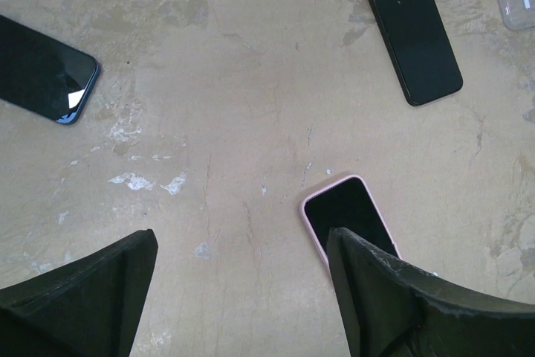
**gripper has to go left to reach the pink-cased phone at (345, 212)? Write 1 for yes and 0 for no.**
0

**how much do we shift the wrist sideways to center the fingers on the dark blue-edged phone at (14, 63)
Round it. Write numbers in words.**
Left: twenty-two centimetres.

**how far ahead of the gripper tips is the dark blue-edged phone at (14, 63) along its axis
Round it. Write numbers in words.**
Nineteen centimetres.

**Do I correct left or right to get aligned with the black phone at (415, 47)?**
Right.

